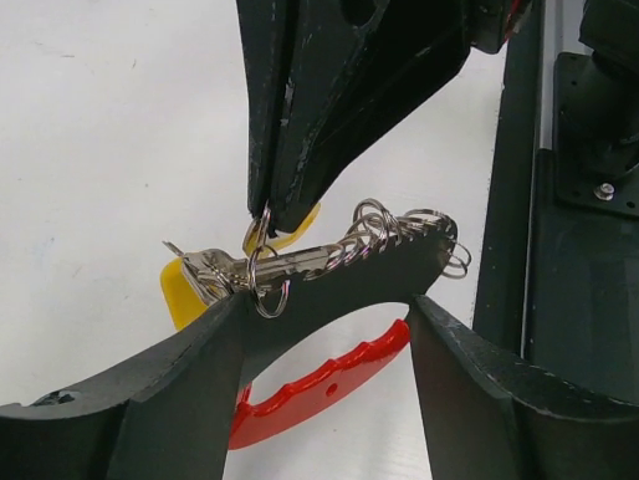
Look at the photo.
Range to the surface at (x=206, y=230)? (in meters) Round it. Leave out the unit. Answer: 0.36
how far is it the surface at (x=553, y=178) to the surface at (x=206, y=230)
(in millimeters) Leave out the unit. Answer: 273
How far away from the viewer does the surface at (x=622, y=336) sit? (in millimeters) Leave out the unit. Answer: 305
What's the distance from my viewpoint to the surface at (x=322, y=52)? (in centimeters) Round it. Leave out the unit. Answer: 11
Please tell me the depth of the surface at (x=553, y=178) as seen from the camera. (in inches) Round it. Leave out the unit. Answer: 15
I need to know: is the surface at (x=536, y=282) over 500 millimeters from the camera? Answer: no
